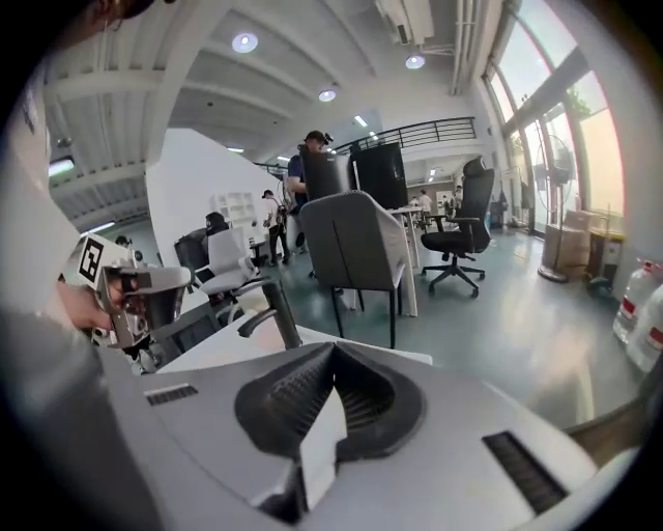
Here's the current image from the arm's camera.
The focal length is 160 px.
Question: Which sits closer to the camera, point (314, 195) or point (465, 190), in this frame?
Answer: Point (314, 195)

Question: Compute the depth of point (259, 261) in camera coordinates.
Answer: 6.3 ft

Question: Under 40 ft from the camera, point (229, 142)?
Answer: Yes

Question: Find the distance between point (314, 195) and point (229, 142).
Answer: 26.9 ft

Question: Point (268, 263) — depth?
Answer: 11.2 ft

